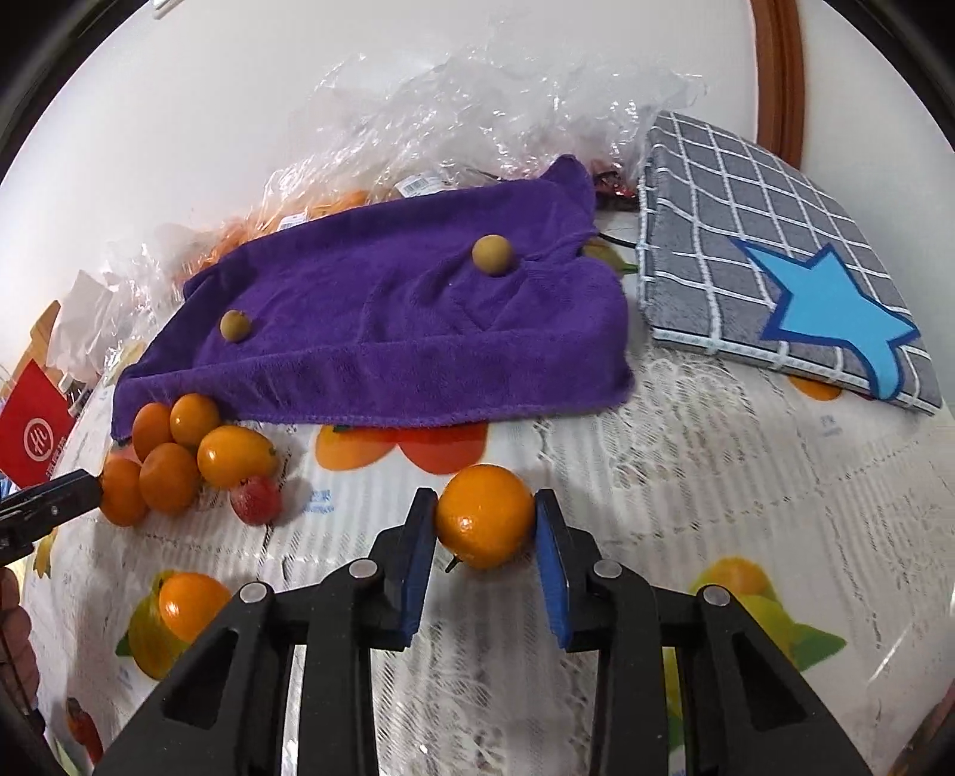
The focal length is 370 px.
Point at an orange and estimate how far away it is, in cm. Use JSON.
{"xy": [484, 517], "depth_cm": 10.4}
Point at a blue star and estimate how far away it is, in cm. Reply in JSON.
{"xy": [776, 257], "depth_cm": 18.3}
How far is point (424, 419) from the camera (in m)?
0.155
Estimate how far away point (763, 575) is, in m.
0.096
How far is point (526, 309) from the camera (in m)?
0.194
